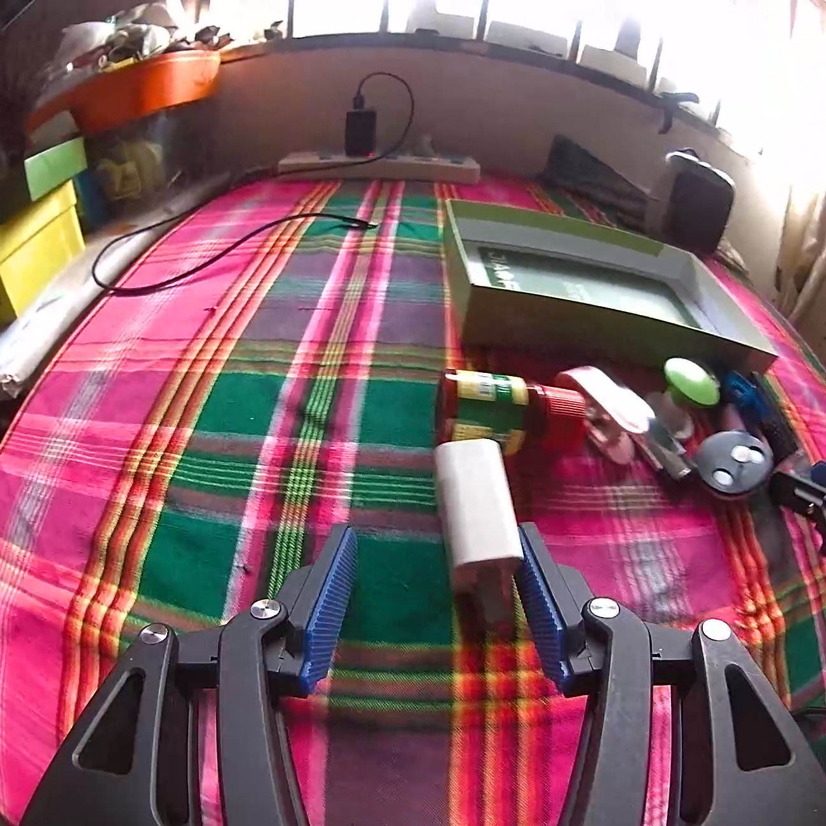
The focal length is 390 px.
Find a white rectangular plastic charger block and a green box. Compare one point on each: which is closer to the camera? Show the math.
White rectangular plastic charger block: pixel (476, 509), depth: about 10.8 cm
Green box: pixel (547, 282), depth: about 25.9 cm
Comparison: 10.8 < 25.9
Answer: white rectangular plastic charger block
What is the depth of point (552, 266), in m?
0.278
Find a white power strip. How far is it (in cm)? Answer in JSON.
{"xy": [300, 164], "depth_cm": 38.5}
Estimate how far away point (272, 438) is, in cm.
15.4
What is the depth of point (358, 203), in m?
0.337
